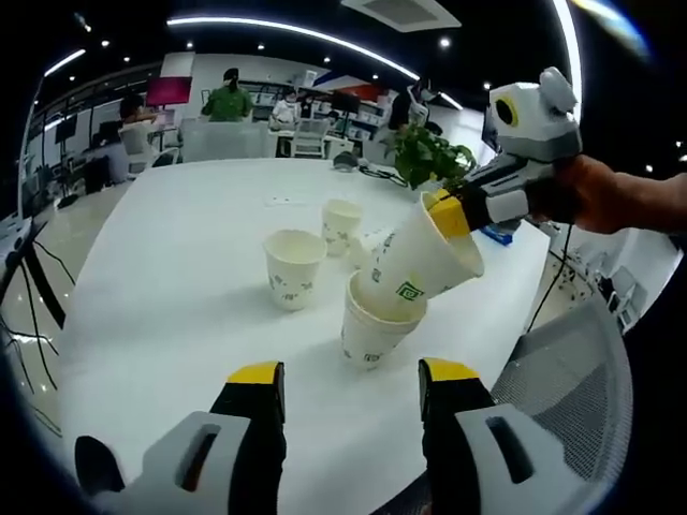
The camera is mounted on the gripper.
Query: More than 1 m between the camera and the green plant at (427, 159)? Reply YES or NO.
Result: NO
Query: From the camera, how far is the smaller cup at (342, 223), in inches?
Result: 14.5 in
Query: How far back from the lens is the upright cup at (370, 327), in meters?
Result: 0.179 m
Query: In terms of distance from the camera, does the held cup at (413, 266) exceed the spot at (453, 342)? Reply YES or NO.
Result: NO
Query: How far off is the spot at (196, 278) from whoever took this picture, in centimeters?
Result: 28.0 cm
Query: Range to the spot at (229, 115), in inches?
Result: 66.7 in
